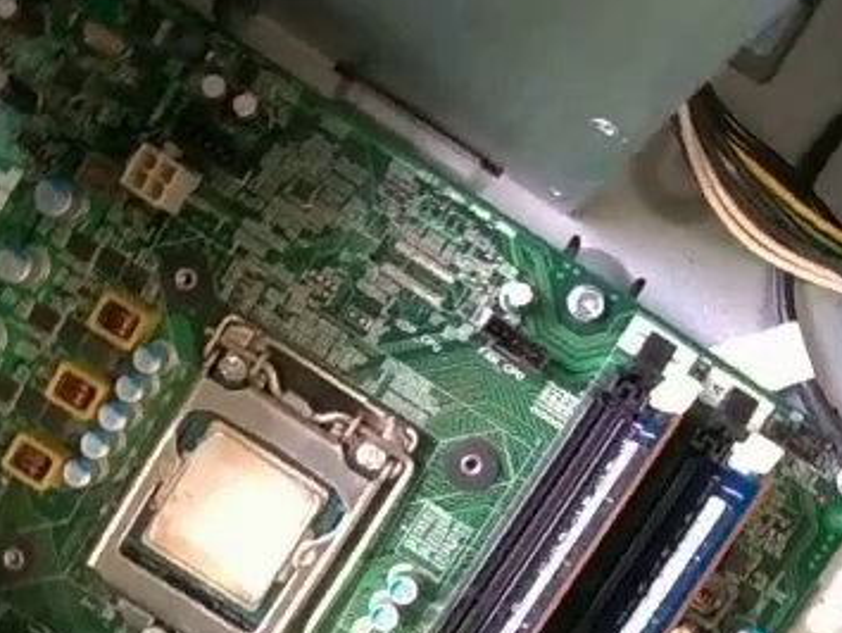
After a quarter turn to the right, which edge would the processor socket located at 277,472 be closer to, the top or bottom? top
After a horizontal flip of this frame, like a selfie preview, where would the motherboard located at 177,420 appear: right or left? right
